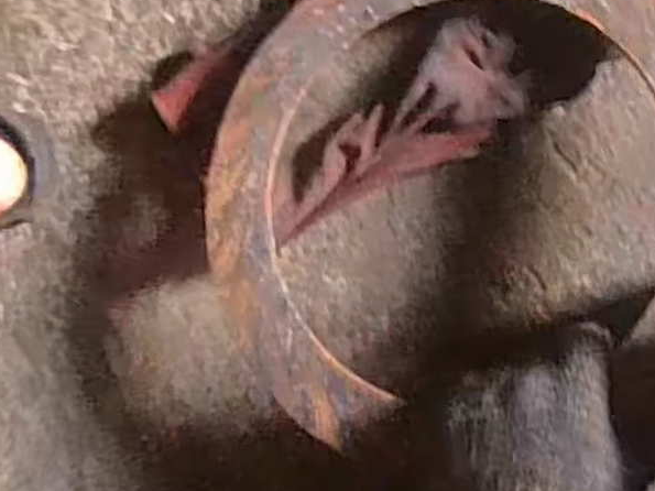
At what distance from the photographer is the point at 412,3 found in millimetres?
538

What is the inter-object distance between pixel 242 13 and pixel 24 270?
0.268 meters

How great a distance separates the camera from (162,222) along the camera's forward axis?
678mm

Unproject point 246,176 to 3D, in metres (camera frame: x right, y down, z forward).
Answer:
(-0.051, -0.046, 0.573)

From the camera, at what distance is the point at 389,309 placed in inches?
24.35

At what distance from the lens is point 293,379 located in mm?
543

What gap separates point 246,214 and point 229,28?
0.164 metres

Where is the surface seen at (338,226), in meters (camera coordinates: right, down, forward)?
(0.011, -0.015, 0.625)

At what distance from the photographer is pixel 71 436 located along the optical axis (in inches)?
28.28

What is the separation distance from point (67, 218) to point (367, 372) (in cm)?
26.9

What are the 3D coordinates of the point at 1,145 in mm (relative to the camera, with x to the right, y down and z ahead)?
(-229, -74, 662)

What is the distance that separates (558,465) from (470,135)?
0.231 m

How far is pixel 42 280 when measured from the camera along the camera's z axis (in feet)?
2.359

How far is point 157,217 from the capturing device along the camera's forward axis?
0.678 meters

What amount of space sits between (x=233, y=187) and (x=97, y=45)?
200 mm

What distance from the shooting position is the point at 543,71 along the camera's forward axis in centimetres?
52.4

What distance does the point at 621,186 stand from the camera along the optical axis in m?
0.550
